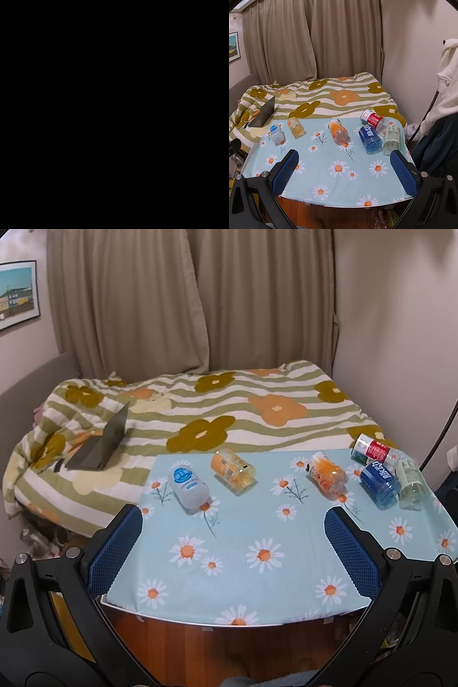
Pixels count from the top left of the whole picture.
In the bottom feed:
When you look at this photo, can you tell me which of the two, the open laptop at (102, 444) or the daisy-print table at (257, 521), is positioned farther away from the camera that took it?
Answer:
The open laptop is further away.
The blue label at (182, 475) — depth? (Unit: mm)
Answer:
Close to 415 millimetres.
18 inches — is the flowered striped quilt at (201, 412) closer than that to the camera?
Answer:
no
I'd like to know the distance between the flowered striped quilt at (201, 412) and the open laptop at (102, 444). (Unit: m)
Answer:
My estimate is 0.512 metres.
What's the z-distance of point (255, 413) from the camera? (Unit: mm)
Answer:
Point (255, 413) sits about 984 millimetres away.
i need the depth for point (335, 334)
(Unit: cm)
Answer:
Somewhere near 125.1 centimetres.
